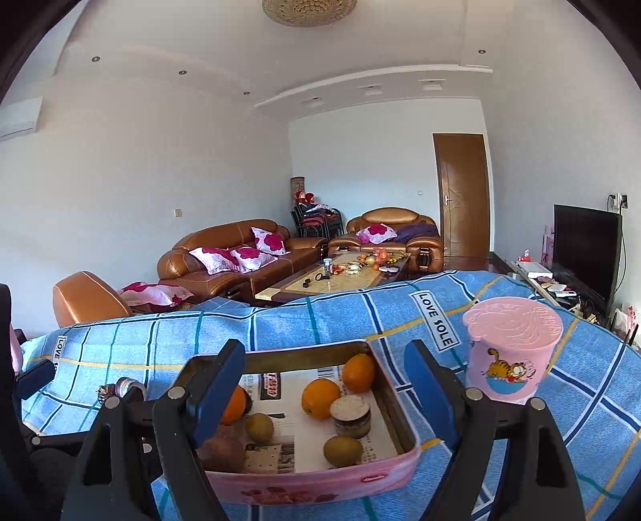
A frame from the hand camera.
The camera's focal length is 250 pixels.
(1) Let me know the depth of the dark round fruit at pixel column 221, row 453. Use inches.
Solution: 5.0
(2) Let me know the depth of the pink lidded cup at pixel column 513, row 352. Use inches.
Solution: 5.6
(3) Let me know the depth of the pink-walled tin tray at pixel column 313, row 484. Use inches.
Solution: 4.2
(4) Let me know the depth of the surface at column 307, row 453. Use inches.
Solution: 6.5
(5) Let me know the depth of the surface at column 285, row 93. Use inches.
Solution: 120.6
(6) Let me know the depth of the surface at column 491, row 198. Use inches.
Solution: 129.8
